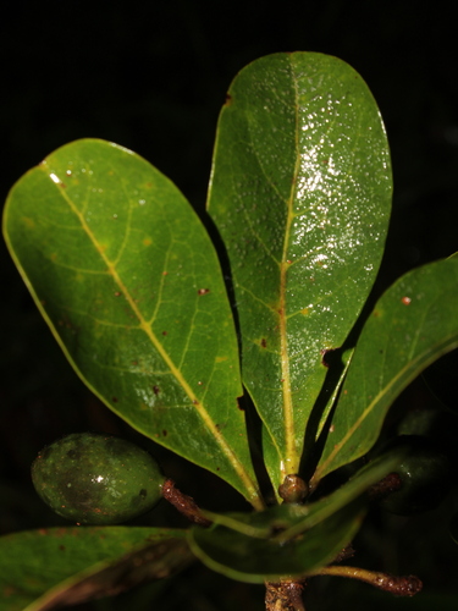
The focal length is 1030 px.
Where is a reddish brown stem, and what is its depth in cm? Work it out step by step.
Location: (379, 579)
Edges: (323, 568), (420, 588)
Size in pixels = √((420 − 323)² + (588 − 568)²) = 99 px
Real size ≈ 1.8 cm
Distance = focal length × real size / size in pixels = 1030 × 1.8 / 99 = 18.7 cm
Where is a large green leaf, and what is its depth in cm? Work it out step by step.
Location: (297, 229)
Edges: (275, 485), (308, 53)
Size in pixels = √((308 − 275)² + (485 − 53)²) = 433 px
Real size ≈ 8.3 cm
Distance = focal length × real size / size in pixels = 1030 × 8.3 / 433 = 19.7 cm
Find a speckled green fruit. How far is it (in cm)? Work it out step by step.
Location: (97, 478)
Edges: (32, 471), (161, 485)
Size in pixels = √((161 − 32)² + (485 − 471)²) = 130 px
Real size ≈ 2.3 cm
Distance = focal length × real size / size in pixels = 1030 × 2.3 / 130 = 18.2 cm
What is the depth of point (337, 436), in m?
0.185
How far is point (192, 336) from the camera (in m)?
0.191
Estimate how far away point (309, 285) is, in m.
0.198
